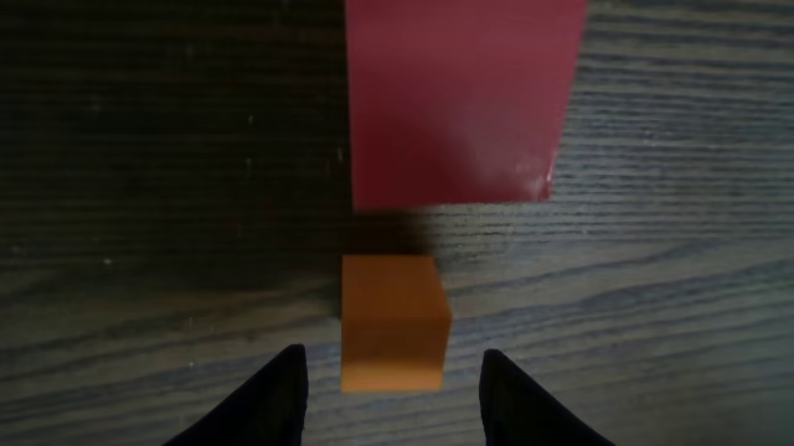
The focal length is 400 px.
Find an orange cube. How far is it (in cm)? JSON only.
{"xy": [391, 323], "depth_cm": 8.9}
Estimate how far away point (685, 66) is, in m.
0.098
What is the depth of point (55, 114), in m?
0.089
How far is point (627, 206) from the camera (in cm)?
11.4
